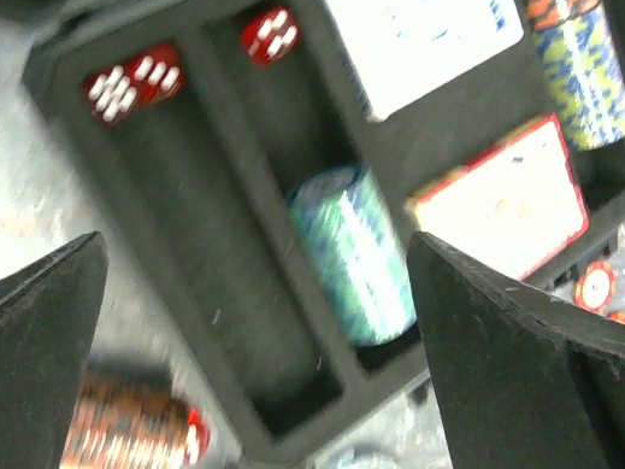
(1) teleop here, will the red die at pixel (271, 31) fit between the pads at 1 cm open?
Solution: Nope.
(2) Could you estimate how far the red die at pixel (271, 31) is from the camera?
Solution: Around 0.215 m.
